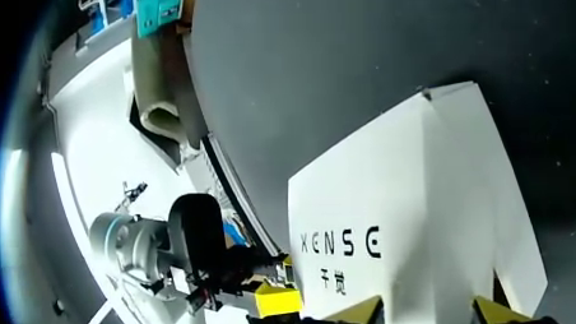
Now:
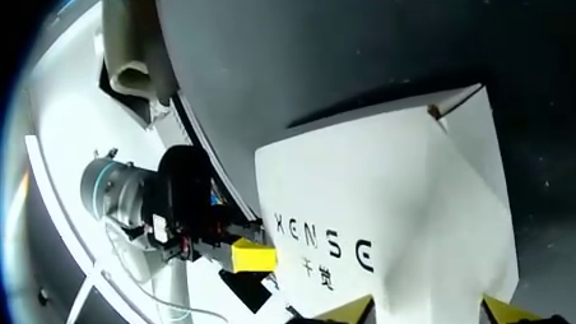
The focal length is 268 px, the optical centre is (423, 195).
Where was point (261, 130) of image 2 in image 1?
[292, 162]
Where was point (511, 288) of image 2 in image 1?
[533, 293]
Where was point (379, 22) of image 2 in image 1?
[388, 42]
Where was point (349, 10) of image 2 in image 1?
[364, 36]
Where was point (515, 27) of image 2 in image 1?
[498, 25]
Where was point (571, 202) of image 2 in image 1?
out of view
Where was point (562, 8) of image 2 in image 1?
[532, 0]
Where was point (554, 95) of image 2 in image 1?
[543, 77]
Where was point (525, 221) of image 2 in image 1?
[540, 215]
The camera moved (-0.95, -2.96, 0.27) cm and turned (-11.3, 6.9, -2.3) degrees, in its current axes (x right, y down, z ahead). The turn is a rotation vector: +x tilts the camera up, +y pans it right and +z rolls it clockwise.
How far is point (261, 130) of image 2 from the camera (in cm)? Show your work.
In image 1: (292, 162)
Lens distortion: too large to triangulate
Estimated depth ≈ 26.1 cm
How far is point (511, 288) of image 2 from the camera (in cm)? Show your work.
In image 1: (533, 293)
Lens distortion: too large to triangulate
Estimated depth ≈ 16.6 cm
